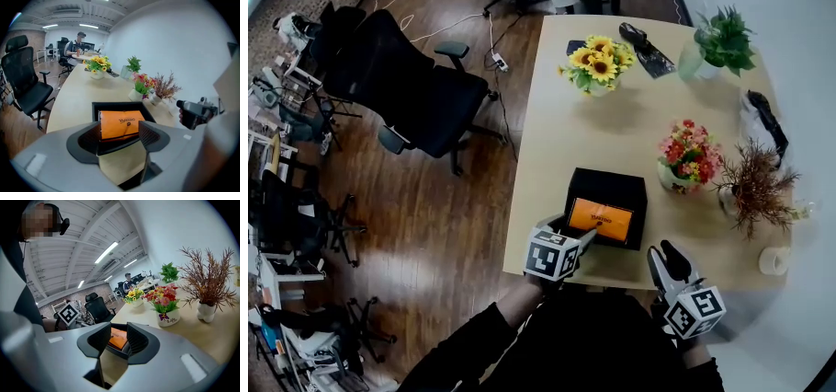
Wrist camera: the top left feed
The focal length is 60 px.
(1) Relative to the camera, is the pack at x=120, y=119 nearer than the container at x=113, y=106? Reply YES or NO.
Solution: YES
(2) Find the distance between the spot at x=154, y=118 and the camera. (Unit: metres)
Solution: 0.321 m
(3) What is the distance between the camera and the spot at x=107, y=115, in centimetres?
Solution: 14.6 cm
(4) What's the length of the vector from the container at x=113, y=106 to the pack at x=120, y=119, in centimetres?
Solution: 5.2 cm
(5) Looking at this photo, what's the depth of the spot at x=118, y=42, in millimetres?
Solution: 1967 mm
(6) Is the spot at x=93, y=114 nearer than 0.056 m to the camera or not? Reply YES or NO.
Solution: NO
